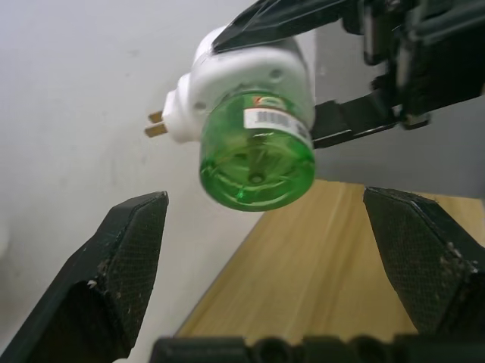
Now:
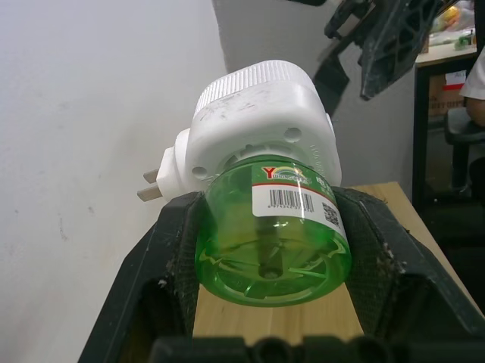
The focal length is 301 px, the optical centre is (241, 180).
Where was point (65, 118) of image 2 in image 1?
[132, 63]
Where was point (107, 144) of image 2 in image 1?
hidden
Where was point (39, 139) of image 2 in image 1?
[104, 81]
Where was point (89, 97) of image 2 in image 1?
[159, 45]
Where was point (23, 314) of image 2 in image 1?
[64, 243]
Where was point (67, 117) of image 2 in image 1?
[134, 63]
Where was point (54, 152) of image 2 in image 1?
[116, 96]
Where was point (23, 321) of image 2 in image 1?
[63, 249]
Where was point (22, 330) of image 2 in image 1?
[61, 258]
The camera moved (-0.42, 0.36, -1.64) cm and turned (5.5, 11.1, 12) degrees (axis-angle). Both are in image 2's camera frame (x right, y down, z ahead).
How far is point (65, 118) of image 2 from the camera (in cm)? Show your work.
In image 1: (132, 63)
Lens distortion: small
With the camera's turn undone = (132, 63) rotated by (-5.5, -11.1, -12) degrees = (44, 118)
Shift in x = 44 - 65 = -21 px
Pixels from centre = 44 - 241 = -197 px
Depth = (focal length · move right - pixels from centre · move ahead) / shift = (301 · (-0.42) - (-197) · (-1.64)) / (-21) = (-126.42 - 323.08) / (-21) = -449.5 / (-21) = 21.4 cm
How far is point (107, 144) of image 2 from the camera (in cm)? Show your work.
In image 1: hidden, so can't triangulate
Depth by eye ≈ 26.4 cm
